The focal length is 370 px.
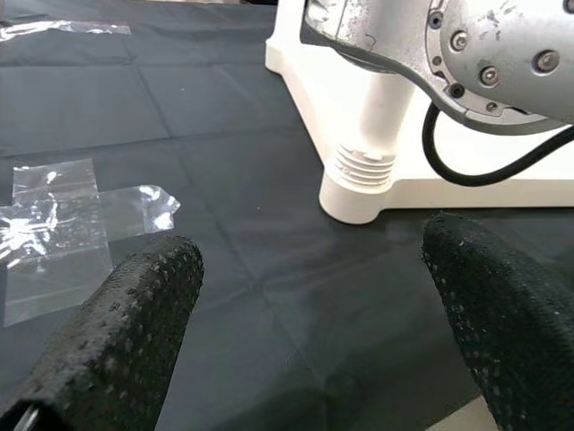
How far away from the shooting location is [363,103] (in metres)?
0.24

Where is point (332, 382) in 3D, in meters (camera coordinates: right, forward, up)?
(0.021, 0.187, -0.088)

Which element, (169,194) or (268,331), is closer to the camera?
(268,331)

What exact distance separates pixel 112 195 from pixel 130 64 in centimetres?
25.5

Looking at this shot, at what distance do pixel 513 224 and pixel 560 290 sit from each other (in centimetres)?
29.6

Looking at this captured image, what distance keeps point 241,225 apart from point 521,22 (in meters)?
0.19

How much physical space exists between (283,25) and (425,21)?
0.40 m

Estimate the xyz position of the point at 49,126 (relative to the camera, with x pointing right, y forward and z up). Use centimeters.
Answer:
(-21.0, 31.4, 7.4)

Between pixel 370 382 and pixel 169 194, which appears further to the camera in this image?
pixel 169 194

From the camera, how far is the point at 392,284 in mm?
242

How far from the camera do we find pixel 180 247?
0.09m

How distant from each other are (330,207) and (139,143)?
0.18m

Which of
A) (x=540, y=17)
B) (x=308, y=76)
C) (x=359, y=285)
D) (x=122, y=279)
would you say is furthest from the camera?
(x=308, y=76)

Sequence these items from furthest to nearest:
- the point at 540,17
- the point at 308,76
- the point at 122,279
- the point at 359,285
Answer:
the point at 308,76 > the point at 359,285 > the point at 540,17 > the point at 122,279

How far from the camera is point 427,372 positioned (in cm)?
20.4

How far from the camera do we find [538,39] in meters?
0.11

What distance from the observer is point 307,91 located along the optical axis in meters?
0.40

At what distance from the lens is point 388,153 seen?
0.25 metres

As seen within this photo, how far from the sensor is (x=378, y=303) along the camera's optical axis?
0.749ft

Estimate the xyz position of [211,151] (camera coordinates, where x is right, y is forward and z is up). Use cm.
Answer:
(-7.2, 32.7, 5.4)

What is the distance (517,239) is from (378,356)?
18.4cm

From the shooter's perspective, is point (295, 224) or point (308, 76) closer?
point (295, 224)

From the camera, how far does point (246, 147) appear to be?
34.1 cm
